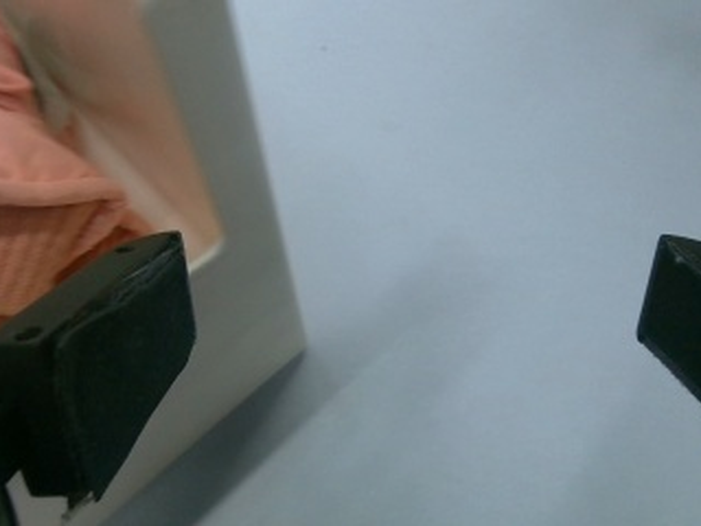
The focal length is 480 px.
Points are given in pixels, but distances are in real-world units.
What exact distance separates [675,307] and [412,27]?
29.5 centimetres

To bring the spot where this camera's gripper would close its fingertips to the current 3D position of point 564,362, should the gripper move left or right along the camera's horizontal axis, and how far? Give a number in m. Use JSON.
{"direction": "right", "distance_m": 0.072}

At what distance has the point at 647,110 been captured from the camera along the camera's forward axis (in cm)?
27.6

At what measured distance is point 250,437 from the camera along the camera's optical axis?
0.179 m

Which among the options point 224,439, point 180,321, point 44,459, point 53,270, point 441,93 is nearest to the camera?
point 44,459

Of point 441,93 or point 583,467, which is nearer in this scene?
point 583,467

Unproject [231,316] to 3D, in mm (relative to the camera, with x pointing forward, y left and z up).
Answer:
(151, 37, -17)

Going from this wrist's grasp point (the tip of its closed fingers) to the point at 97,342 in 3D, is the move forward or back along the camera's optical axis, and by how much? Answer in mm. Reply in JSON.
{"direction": "back", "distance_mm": 43}

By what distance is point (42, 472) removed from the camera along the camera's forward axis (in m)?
0.064

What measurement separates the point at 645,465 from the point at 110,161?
0.252 m

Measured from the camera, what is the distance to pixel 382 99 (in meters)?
0.283

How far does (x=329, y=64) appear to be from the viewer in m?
0.300

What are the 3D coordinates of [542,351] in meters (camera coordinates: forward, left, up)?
(0.196, -0.081, -0.038)

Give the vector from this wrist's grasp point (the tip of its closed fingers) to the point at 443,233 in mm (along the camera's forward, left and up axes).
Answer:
(119, -27, 16)

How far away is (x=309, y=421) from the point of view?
0.596 feet

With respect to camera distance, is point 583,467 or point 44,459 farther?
point 583,467

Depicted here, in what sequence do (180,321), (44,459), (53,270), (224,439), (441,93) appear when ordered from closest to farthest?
1. (44,459)
2. (180,321)
3. (53,270)
4. (224,439)
5. (441,93)

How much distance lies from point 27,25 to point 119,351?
0.675 ft

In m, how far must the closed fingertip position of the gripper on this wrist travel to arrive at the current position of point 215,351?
0.079

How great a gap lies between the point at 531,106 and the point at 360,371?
0.194 metres

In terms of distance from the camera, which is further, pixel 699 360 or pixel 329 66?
pixel 329 66

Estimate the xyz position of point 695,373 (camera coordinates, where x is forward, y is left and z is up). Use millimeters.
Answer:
(74, -57, -18)

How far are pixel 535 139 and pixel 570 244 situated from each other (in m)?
0.073

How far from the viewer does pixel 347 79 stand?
0.959 feet

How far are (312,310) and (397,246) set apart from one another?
51mm

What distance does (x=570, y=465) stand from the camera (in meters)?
0.171

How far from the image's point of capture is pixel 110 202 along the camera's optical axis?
158mm
